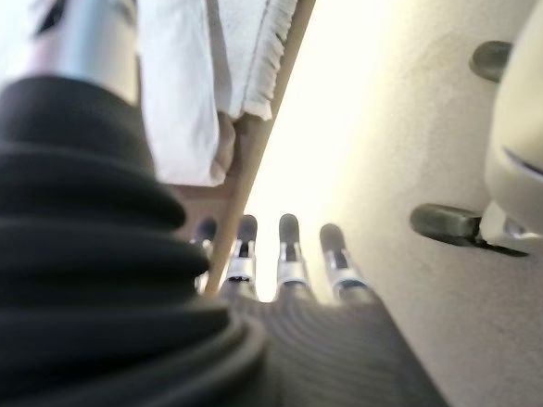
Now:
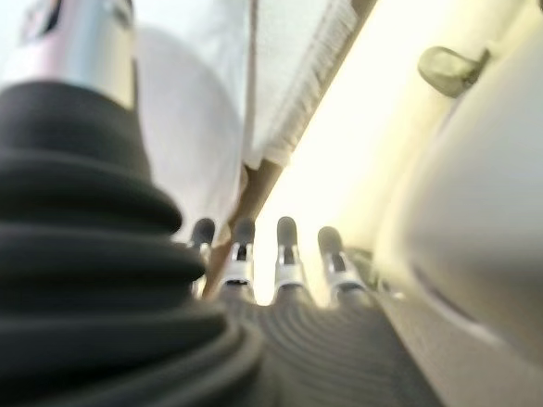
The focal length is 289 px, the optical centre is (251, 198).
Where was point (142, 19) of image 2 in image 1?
hidden
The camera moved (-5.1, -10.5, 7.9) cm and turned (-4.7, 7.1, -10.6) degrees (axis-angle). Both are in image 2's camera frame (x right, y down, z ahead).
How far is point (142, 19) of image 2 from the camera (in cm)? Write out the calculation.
Match in image 1: hidden, so can't triangulate
Depth ≈ 23.4 cm
